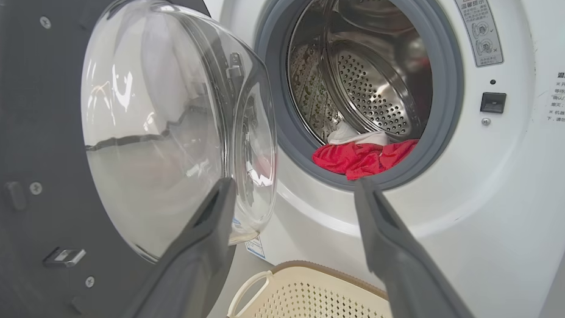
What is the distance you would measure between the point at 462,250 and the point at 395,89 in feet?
1.486

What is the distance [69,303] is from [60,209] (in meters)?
0.059

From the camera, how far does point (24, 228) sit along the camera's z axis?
0.159m

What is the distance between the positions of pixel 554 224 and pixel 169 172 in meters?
0.390

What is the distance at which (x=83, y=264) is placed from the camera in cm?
19.6

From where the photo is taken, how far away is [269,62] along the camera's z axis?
510 millimetres

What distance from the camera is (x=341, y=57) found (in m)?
0.797

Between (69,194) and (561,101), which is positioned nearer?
(69,194)

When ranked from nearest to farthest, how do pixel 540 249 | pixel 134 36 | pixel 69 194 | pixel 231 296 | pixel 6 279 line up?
1. pixel 6 279
2. pixel 69 194
3. pixel 134 36
4. pixel 540 249
5. pixel 231 296

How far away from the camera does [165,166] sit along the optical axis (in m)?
0.252

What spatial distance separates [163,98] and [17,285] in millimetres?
160

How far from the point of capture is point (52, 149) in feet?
0.594

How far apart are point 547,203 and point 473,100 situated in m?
0.130

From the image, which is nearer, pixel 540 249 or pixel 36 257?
pixel 36 257

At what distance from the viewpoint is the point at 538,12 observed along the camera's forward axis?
247 mm

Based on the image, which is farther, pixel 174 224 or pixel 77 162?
pixel 174 224

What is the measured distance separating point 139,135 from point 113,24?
91mm

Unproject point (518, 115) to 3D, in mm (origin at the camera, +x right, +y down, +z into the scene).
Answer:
(239, -45, 298)

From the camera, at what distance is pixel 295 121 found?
58.4 cm

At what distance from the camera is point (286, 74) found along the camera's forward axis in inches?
22.32

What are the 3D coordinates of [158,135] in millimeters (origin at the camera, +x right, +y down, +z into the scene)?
(-102, -19, 245)

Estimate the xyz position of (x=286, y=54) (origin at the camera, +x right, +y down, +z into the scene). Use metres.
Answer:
(0.005, -0.188, 0.542)

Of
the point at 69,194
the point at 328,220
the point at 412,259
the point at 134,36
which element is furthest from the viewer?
the point at 328,220
